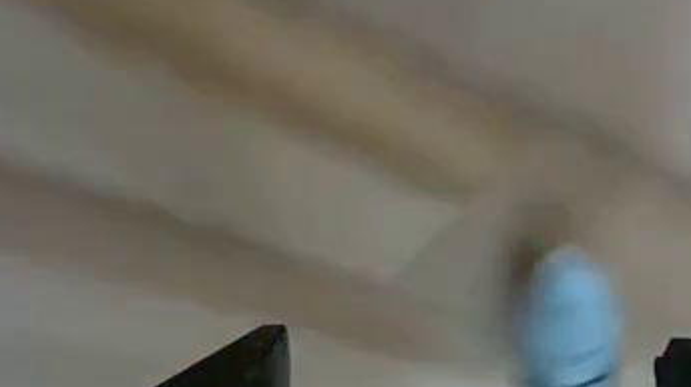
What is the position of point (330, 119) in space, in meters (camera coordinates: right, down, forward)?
(-0.002, -0.010, 0.091)

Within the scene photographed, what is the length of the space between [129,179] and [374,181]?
0.037 metres

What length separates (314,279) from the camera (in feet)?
0.390

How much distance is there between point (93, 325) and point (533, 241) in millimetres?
88

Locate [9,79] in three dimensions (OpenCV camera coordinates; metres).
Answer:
(-0.043, -0.014, 0.090)

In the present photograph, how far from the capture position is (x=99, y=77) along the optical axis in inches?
3.51

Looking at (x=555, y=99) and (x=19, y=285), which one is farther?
(x=19, y=285)

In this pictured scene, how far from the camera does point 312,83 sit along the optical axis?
0.287 ft

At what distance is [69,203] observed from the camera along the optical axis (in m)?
0.107

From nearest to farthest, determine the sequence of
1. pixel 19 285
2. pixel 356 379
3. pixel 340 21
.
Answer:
pixel 340 21, pixel 19 285, pixel 356 379

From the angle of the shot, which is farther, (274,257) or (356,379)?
(356,379)

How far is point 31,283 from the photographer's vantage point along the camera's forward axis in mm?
124

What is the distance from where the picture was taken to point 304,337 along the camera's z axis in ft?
0.439

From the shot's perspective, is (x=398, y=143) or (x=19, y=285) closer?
(x=398, y=143)

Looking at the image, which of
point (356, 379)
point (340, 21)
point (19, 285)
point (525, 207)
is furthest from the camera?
point (356, 379)

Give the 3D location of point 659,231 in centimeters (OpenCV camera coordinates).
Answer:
(5.3, 0.6, 10.5)

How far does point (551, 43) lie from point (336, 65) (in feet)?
0.089

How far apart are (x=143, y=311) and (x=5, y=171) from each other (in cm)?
3.9

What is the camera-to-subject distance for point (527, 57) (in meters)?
0.082

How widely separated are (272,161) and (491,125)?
3.2cm

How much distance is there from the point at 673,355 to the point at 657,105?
0.039 meters

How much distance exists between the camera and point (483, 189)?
0.100 m

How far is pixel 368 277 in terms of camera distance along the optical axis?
4.62 inches
